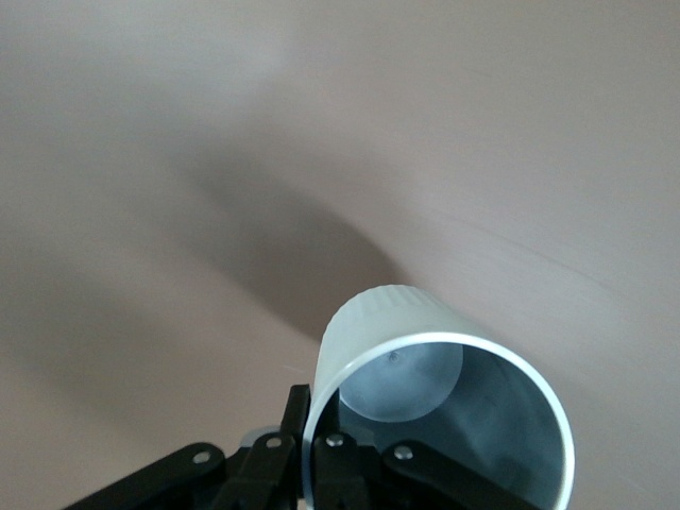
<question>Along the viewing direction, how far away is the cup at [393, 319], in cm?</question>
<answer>Approx. 15 centimeters.</answer>
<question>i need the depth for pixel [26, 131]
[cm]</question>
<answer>Approx. 29 centimeters.</answer>
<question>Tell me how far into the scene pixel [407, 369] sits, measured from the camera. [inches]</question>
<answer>Approx. 8 inches.</answer>
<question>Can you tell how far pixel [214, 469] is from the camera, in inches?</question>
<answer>Approx. 4 inches.</answer>
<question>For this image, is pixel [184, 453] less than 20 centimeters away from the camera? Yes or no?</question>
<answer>Yes.</answer>
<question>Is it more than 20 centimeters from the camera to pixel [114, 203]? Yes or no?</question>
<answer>Yes.</answer>
